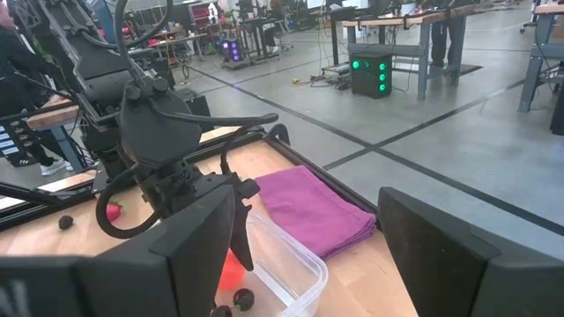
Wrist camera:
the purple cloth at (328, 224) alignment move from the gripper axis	Right: 6.1cm, down: 19.5cm.
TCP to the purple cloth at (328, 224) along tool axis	27.6cm.
